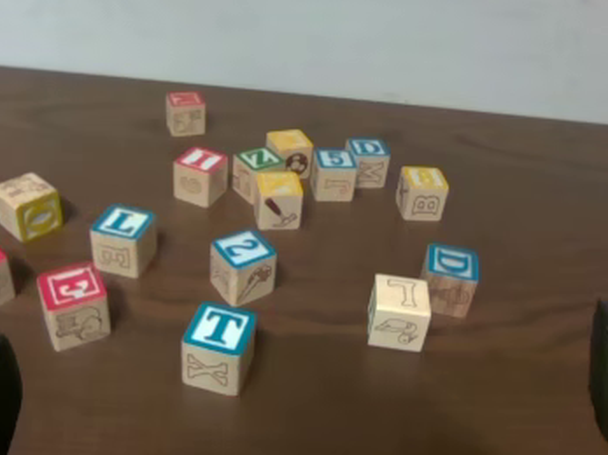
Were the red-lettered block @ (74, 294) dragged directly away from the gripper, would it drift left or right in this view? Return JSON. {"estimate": "left"}
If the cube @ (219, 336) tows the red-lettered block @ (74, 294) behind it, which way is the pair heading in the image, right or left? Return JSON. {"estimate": "right"}
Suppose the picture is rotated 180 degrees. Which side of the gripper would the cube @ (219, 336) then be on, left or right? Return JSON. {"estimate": "right"}
